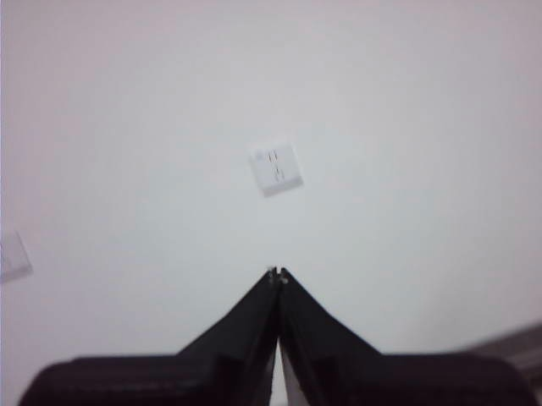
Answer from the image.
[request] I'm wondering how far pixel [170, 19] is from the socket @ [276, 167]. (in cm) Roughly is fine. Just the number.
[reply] 33
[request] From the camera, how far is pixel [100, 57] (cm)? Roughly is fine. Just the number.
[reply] 70
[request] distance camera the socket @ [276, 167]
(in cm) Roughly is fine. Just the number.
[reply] 74
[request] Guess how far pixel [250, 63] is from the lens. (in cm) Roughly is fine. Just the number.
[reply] 72
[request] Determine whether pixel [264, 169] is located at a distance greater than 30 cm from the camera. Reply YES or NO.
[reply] YES
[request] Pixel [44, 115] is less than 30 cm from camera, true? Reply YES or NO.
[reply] NO
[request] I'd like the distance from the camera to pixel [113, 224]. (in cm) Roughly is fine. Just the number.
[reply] 72
